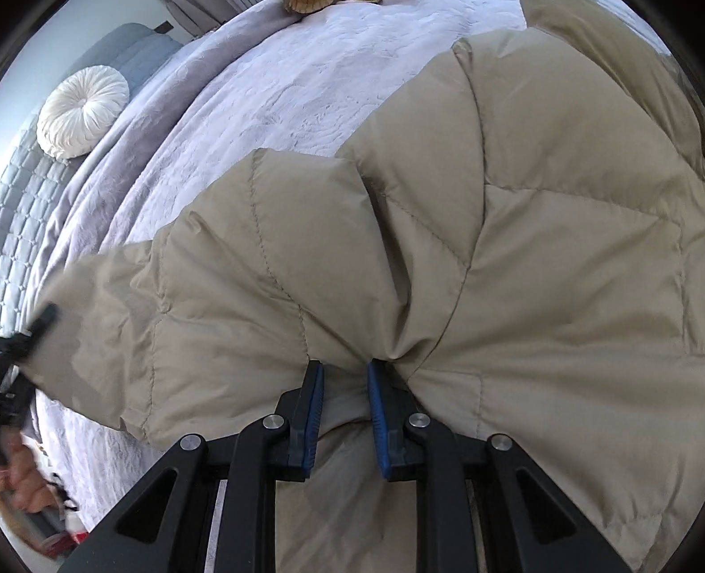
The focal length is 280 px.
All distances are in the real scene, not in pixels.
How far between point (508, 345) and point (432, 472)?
0.054m

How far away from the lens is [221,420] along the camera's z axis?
114mm

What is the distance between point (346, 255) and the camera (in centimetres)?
10.6

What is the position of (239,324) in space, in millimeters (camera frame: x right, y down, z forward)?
(-53, 18, 121)

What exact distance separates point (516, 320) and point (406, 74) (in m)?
0.209

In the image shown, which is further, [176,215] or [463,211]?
[176,215]

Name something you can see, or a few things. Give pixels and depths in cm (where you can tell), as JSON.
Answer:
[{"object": "lilac bed cover", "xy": [271, 100], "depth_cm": 24.2}, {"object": "round white cushion", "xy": [84, 117]}, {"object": "beige quilted jacket", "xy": [530, 265]}, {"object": "grey quilted headboard", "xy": [22, 198]}]

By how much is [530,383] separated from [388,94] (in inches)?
8.26

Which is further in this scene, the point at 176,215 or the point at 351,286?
the point at 176,215

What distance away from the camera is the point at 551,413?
6.7cm

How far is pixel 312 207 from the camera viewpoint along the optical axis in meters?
0.113

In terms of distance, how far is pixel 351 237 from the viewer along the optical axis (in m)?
0.106

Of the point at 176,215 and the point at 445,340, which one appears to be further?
the point at 176,215

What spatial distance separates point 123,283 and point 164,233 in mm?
64

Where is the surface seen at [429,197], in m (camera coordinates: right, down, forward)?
(0.031, -0.036, 0.105)

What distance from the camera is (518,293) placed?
0.277 ft

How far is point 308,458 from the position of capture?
2.54 inches

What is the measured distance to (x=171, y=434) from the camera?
11.5cm
